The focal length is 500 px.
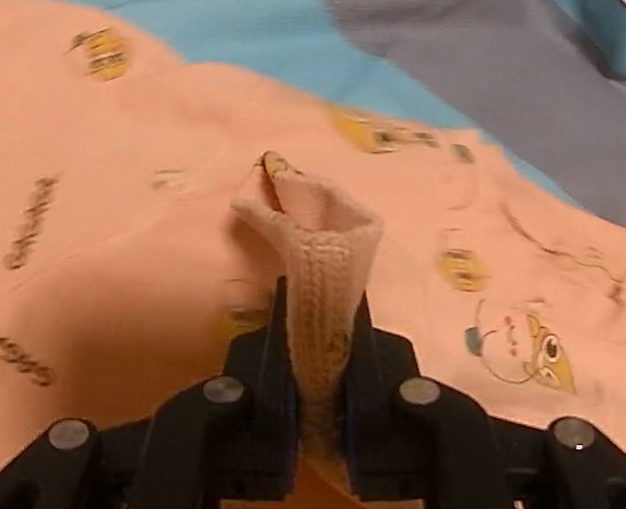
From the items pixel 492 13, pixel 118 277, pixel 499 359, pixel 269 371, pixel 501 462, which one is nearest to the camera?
pixel 501 462

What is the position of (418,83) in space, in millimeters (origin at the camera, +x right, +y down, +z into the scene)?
(53, -84, 237)

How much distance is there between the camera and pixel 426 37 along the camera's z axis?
25.6cm

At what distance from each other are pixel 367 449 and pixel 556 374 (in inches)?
4.88

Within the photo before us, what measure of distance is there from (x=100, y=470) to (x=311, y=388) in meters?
0.042

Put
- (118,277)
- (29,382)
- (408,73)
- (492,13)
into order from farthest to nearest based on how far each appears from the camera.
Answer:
(492,13) → (408,73) → (118,277) → (29,382)

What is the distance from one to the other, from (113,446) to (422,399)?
52mm

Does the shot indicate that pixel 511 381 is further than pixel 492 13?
No

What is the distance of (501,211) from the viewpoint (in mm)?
202

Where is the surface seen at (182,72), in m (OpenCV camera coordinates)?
(-0.052, -0.070, 0.184)

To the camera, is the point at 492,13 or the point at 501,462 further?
the point at 492,13

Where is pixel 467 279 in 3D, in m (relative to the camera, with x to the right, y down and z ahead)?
(0.056, 0.010, 0.180)

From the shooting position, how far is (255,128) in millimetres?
184

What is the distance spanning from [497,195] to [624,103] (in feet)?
0.612

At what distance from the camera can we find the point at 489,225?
19.6cm

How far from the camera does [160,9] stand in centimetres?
20.2

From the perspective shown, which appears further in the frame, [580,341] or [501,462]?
[580,341]

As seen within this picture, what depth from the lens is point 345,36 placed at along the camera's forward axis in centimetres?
23.5

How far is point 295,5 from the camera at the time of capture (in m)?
0.224

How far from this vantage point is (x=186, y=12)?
205 mm

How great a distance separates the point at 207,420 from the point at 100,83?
0.145m

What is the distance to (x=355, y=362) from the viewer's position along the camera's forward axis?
0.092 metres

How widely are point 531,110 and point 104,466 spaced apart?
0.269 m
